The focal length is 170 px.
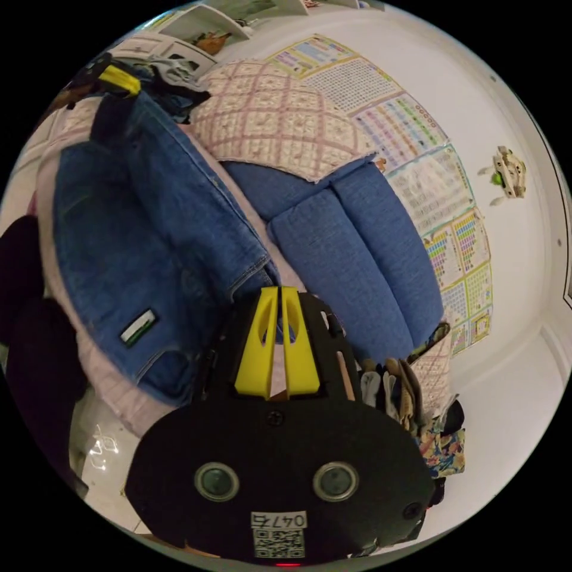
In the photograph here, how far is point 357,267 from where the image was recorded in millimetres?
991

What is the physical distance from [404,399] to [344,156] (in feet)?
4.438

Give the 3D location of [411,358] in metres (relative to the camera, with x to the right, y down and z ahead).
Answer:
(1.215, 0.671, 1.311)

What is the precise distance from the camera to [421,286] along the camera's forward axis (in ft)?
3.394

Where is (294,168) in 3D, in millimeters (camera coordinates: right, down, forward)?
(33, -728, 848)

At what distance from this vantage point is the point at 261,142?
777mm

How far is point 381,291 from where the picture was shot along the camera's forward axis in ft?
3.384

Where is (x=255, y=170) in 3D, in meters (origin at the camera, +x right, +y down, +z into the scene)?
(-0.205, -0.742, 0.865)

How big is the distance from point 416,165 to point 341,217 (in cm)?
118.3

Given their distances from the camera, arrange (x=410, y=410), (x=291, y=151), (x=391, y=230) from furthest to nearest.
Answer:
(x=391, y=230)
(x=291, y=151)
(x=410, y=410)

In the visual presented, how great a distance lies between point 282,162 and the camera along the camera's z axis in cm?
82.9

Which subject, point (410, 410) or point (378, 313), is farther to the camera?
point (378, 313)

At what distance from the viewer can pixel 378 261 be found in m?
1.033

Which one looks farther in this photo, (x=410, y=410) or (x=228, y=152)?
(x=228, y=152)

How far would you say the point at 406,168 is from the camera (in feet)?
3.624

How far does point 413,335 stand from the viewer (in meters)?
1.181

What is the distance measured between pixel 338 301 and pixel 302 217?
1.839 feet

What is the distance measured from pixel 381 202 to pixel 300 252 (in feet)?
2.195

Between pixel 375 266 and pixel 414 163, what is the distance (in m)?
1.236

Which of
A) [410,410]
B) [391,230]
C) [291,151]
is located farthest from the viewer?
[391,230]

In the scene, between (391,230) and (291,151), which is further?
(391,230)

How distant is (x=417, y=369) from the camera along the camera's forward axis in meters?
1.220

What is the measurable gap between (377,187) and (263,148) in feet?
2.580
